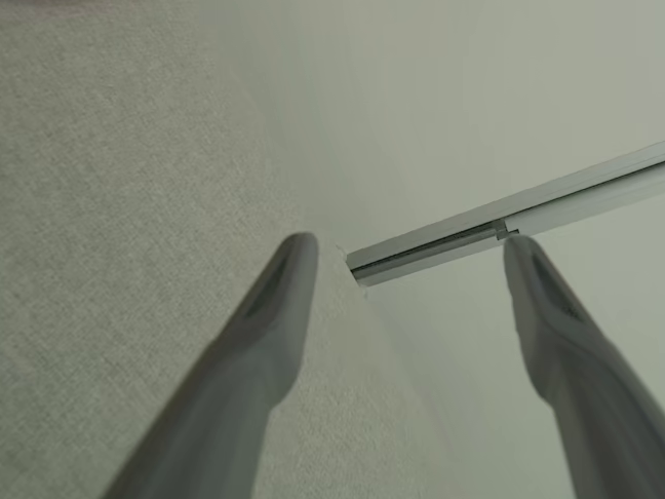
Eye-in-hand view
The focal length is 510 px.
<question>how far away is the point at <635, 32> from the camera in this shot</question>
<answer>21.5 inches</answer>
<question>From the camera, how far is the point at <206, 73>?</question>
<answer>14.2 inches</answer>
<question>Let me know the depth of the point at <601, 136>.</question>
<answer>24.2 inches</answer>
